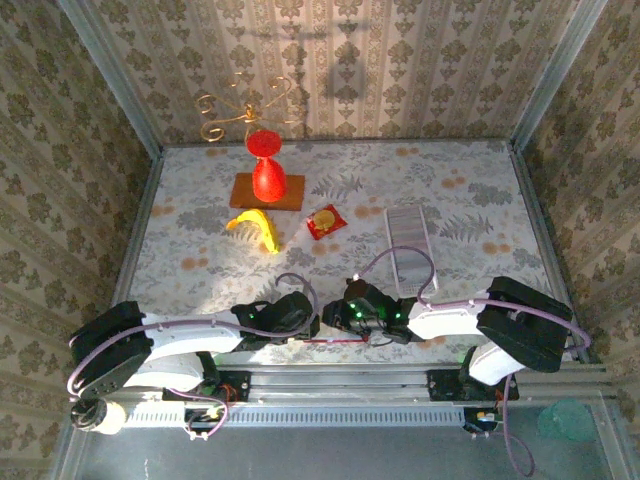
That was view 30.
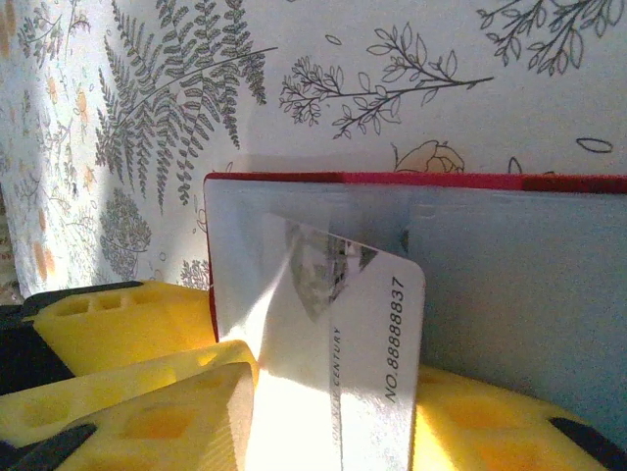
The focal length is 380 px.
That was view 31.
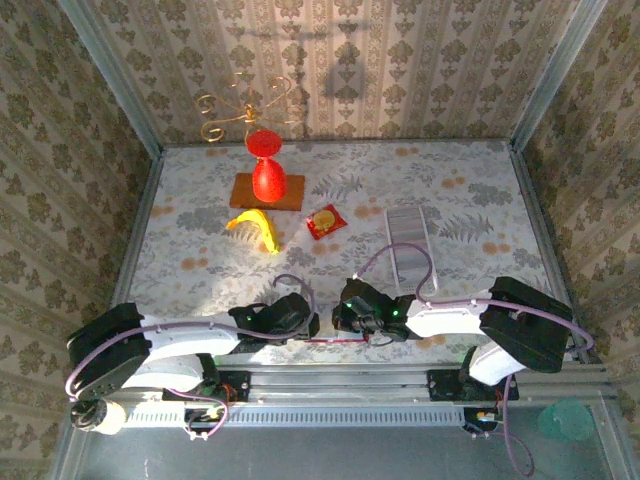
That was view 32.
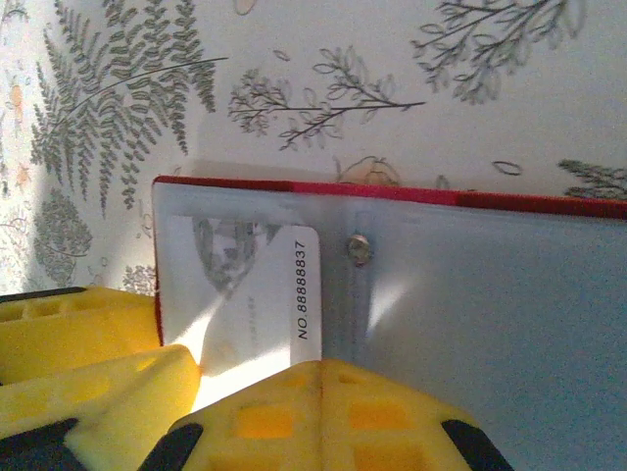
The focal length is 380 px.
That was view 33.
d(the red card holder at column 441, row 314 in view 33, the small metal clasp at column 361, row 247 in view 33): 23 millimetres
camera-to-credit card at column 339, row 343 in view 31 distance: 84 millimetres
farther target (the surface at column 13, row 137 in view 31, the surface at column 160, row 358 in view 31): the surface at column 13, row 137 in view 31
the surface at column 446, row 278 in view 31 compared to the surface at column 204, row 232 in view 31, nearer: the surface at column 446, row 278 in view 31
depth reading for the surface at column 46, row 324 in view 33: 123 millimetres
